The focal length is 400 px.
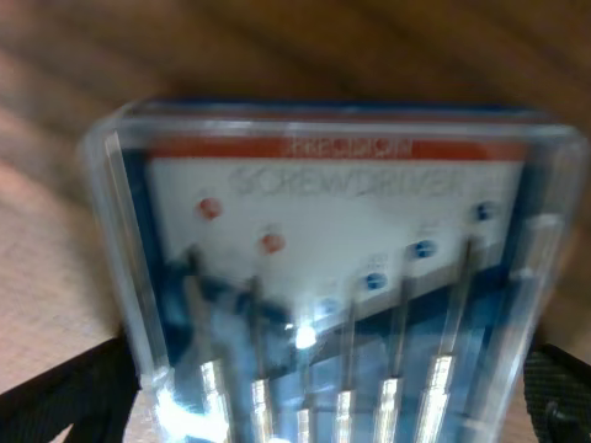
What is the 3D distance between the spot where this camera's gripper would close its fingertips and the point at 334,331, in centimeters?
1.3

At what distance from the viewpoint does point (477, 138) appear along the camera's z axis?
6.7 cm

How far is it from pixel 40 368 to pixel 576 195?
0.13 metres

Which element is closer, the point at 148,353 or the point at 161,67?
the point at 161,67

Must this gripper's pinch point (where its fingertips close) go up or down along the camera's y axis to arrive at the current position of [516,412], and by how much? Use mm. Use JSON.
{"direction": "down", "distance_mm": 18}

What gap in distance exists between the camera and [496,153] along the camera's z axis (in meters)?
0.07

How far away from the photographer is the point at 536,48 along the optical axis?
6.2 cm

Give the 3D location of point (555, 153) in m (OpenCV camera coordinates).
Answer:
(0.047, -0.012, 0.068)

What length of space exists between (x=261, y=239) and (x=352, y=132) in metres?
0.03

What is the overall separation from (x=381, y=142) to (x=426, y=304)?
0.04 metres

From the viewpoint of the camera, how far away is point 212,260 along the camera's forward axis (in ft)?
0.27

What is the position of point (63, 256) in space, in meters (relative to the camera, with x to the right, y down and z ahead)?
(-0.049, 0.007, 0.088)

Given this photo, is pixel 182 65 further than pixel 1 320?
No

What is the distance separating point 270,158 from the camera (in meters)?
0.07

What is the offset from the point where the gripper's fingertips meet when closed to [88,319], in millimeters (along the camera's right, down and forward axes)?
(-55, -11, 1)

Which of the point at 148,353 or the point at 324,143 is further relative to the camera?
the point at 148,353

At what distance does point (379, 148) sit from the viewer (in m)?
0.07

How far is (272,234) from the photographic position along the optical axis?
0.08m

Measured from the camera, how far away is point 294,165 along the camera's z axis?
0.234 ft

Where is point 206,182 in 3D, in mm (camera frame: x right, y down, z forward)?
(-16, -7, 74)

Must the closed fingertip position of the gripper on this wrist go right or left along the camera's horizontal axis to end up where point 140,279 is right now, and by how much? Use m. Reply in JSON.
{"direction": "left", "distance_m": 0.040}

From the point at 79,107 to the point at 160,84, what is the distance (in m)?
0.02

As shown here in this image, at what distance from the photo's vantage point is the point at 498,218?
7.3 cm

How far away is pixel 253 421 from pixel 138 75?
0.266 feet

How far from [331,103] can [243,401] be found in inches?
2.80
